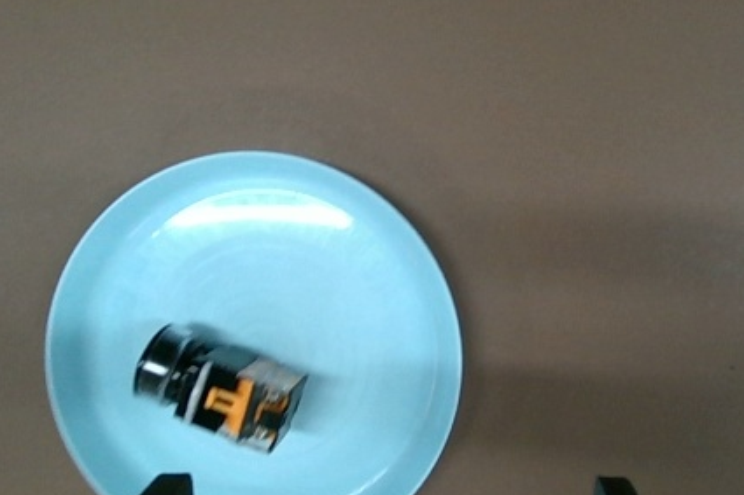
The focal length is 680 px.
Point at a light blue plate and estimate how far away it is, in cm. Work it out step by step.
Position in the image: (273, 250)
Opposite edges: (72, 254), (437, 455)
Span in pixels = sqrt((437 - 72)^2 + (455 - 254)^2) = 417 px
True span: about 18.6 cm
Depth = focal length * true span / span in pixels = 680 * 18.6 / 417 = 30.3 cm
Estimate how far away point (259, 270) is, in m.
0.313
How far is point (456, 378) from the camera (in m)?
0.302
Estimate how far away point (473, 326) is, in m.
0.316
